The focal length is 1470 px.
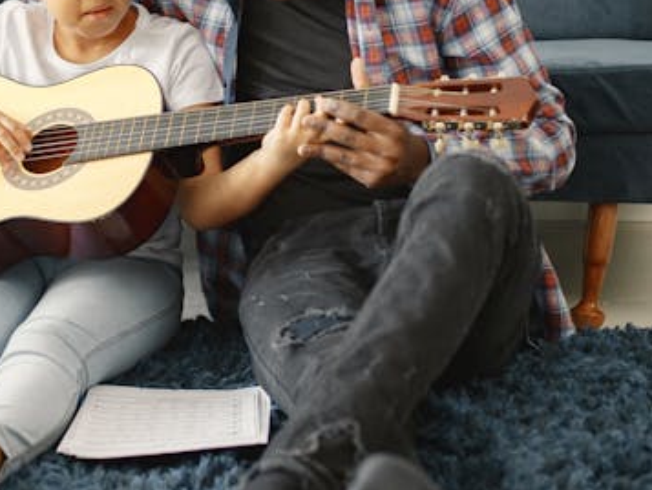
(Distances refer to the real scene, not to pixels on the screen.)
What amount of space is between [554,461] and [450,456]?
0.35 feet

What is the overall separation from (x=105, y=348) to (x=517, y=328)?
0.48 m

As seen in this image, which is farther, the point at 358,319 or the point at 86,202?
the point at 86,202

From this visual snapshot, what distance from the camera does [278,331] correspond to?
162cm

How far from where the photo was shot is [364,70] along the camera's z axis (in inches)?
67.6

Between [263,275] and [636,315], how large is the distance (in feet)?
2.69

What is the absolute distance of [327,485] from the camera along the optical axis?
1.25 metres

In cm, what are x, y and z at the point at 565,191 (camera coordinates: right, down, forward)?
(37, -8, 230)

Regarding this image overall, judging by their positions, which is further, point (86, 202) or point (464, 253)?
point (86, 202)

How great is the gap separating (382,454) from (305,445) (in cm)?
13

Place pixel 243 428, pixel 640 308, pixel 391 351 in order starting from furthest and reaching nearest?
pixel 640 308 > pixel 243 428 > pixel 391 351

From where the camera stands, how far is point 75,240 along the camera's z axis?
171cm

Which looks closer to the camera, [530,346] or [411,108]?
[411,108]

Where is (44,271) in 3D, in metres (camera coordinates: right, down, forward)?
(-0.36, 0.03, 1.86)

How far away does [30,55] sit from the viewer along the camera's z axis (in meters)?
1.85

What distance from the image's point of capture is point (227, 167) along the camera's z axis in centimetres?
185

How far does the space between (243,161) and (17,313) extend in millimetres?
339

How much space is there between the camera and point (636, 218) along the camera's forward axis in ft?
9.70

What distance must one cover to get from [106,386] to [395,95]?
511 millimetres

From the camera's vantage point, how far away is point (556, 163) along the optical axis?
1767mm

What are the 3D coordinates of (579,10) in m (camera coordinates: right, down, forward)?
(0.44, -0.41, 2.59)

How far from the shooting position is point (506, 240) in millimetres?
1495

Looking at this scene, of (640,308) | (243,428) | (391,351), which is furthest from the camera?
(640,308)
